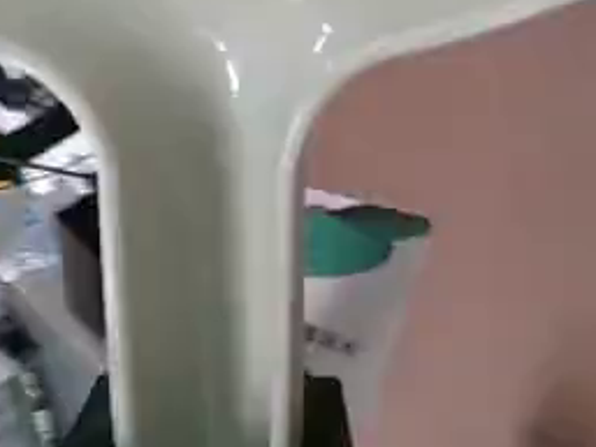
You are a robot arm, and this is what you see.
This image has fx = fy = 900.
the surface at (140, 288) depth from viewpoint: 133 millimeters
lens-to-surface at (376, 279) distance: 241 millimeters
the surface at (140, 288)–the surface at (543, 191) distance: 545 millimeters
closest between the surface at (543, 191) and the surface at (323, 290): the surface at (323, 290)
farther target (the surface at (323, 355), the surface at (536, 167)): the surface at (536, 167)
